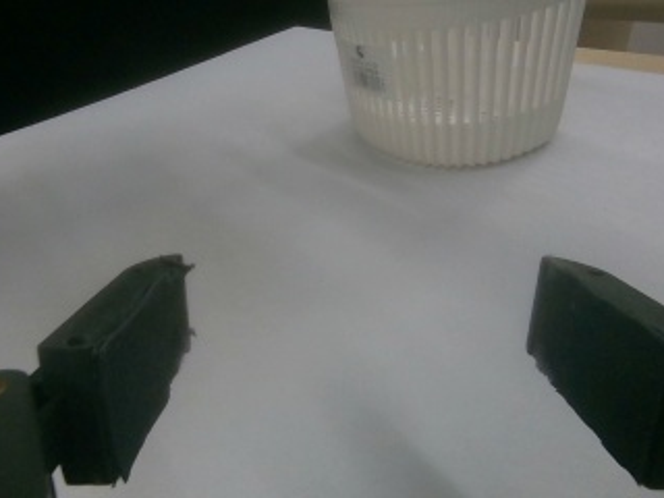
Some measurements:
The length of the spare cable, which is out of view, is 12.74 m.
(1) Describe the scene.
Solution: A cream-white plastic basket with vertical slats and a small label stands on a white surface. Two dark gripper fingers reach in from the lower left and right, with empty surface between them. The background at the upper left is black.
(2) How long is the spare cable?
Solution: 12.74 m
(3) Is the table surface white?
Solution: Yes, the table surface is white.
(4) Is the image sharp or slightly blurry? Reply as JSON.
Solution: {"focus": "slightly blurry"}
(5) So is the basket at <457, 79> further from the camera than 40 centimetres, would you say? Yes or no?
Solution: no
